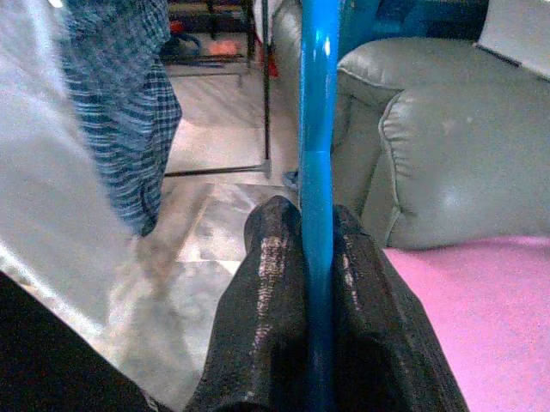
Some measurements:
If I'm looking through this camera, how far away is pixel <255, 166>? No need to be exact. Write numbers in words.
Answer:
One hundred fifteen centimetres
If I'm looking through this camera, how far away is pixel <305, 201>? No need to be exact. Write numbers in words.
Answer:
Seven centimetres
If I'm looking through this camera, how far away is pixel <516, 161>? No need to be exact. Write numbers in words.
Answer:
Forty-four centimetres
If I'm looking through this camera, how far away is pixel <58, 238>? No need to be exact. Write numbers in words.
Answer:
Fifty-nine centimetres
